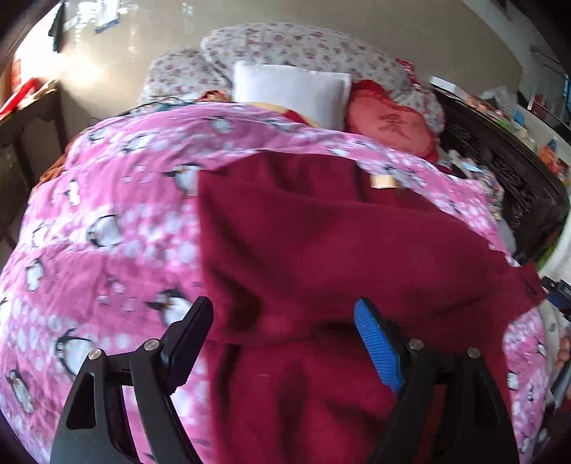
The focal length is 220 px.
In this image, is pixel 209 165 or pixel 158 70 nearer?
pixel 209 165

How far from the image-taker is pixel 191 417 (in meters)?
0.112

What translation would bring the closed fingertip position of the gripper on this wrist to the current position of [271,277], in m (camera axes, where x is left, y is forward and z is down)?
(0.010, 0.050, -0.003)

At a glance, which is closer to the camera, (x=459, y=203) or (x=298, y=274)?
(x=298, y=274)

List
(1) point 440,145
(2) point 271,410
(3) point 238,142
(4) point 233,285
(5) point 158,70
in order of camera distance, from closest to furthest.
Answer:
(2) point 271,410 → (4) point 233,285 → (3) point 238,142 → (5) point 158,70 → (1) point 440,145

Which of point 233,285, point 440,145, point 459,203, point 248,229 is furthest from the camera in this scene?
point 440,145

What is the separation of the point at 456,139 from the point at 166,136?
128.3cm

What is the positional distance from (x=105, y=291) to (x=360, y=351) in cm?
22.9

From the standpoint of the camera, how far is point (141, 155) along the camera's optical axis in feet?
0.663

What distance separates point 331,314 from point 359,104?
782mm

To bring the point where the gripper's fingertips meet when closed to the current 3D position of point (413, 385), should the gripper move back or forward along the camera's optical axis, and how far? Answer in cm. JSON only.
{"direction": "back", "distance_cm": 8.0}

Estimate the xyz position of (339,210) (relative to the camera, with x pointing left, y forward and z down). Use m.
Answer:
(-0.056, 0.215, -0.030)

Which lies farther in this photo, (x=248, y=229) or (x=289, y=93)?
(x=289, y=93)

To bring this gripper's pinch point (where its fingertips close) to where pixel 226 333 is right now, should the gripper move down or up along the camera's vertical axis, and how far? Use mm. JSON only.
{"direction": "down", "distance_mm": 34}

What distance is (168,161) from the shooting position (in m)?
0.203

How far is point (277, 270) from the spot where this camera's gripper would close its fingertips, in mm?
54

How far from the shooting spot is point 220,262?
174 millimetres

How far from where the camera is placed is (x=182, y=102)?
559 millimetres

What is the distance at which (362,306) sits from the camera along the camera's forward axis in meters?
0.106

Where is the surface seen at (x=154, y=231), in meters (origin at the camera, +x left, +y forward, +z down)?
(0.127, 0.189, -0.009)

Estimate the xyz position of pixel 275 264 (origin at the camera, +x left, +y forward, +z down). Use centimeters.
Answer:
(0.7, 18.6, 2.1)

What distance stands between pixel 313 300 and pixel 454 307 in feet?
0.520

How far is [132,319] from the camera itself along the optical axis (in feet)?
0.480

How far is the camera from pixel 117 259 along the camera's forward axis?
0.168 m

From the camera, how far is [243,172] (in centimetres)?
20.4

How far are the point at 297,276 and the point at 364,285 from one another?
6.2 centimetres

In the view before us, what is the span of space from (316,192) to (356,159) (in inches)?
5.54
